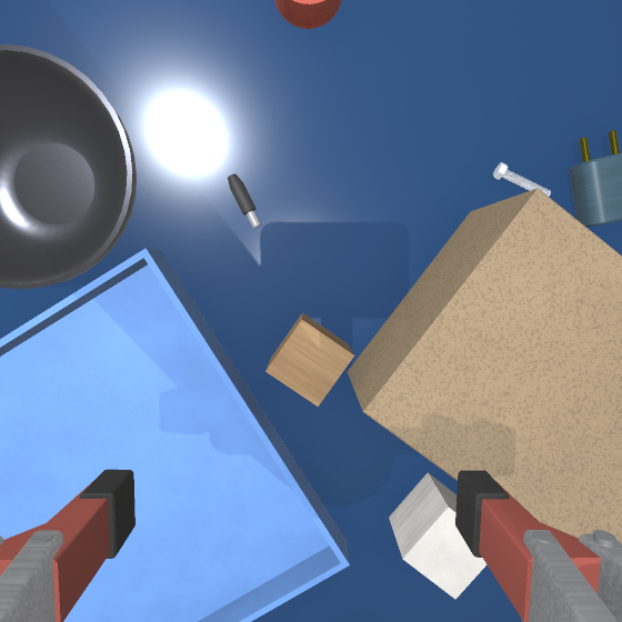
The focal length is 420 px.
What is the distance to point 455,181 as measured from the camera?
28.1 centimetres

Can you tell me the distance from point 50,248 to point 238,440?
0.590ft

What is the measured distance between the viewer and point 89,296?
270 millimetres

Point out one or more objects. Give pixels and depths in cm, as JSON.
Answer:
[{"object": "bowl", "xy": [58, 171], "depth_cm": 27.4}, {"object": "cube", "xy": [434, 537], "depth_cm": 26.0}, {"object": "tray", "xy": [179, 447], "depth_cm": 29.4}, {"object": "block", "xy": [310, 360], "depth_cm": 25.3}, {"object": "box", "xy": [512, 362], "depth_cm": 20.8}, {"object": "bolt", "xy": [517, 179], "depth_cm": 27.5}]

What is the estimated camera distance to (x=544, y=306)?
0.205m

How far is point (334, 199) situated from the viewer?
11.08 inches

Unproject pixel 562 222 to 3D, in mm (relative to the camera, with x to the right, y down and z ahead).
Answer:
(121, -43, 201)

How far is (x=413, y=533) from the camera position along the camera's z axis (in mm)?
268

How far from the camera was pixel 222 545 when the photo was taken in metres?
0.302

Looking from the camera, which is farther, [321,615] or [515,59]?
[321,615]

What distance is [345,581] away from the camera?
309mm

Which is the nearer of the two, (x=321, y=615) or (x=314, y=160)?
(x=314, y=160)

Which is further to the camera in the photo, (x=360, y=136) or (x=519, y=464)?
(x=360, y=136)

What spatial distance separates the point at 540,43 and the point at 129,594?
0.476m

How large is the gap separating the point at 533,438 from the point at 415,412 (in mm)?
62

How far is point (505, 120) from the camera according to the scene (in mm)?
277

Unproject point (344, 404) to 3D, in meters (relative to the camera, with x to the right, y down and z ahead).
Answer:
(0.024, 0.066, 0.296)

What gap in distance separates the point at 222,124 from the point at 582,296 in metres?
0.235
